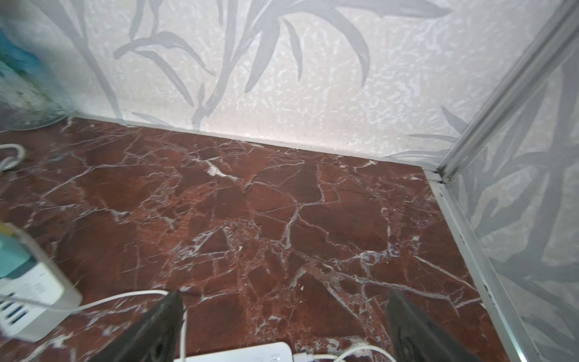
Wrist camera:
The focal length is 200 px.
how far is it point (275, 258) to point (136, 312)
In cm, please. No need to be exact.
roughly 18cm
What distance separates point (136, 312) from the camera? In cm, please. No need to be exact.
roughly 24cm
Which object lies further away from the lens, point (108, 233) or point (62, 280)?
point (108, 233)
is the camera less than 20cm away from point (275, 258)
no
I'd like to know how much farther point (269, 201) is than point (266, 292) from where the camera is. In cm, please. No need to be exact.
roughly 10cm
How far is it from point (376, 120) over to point (108, 233)? In cm, please. No need to be exact.
roughly 52cm
